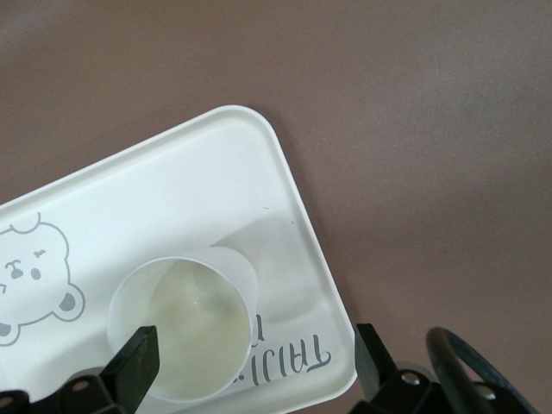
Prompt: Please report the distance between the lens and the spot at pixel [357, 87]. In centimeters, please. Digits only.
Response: 23.5

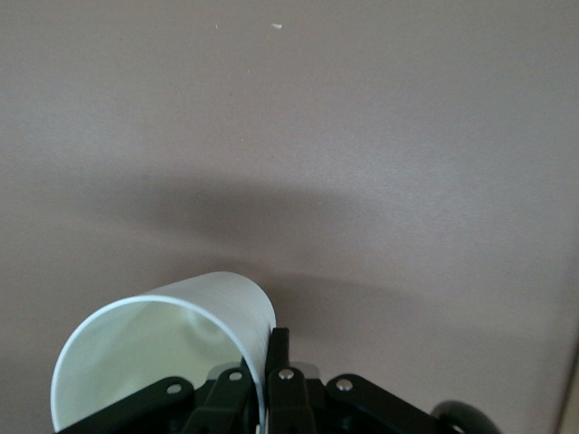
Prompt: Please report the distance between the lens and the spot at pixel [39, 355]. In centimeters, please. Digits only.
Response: 24.8

